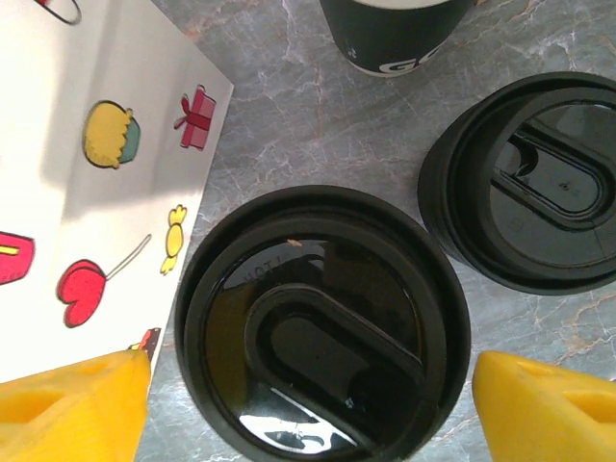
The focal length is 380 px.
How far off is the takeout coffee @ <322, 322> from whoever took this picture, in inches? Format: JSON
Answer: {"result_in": 4.1}
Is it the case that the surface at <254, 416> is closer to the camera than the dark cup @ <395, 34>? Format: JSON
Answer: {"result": true}
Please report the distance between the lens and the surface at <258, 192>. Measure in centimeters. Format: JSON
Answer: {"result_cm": 22.5}
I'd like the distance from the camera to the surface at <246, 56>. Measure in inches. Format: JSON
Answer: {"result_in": 8.8}
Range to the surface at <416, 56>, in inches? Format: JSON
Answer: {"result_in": 7.0}
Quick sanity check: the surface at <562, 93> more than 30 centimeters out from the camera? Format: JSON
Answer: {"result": false}
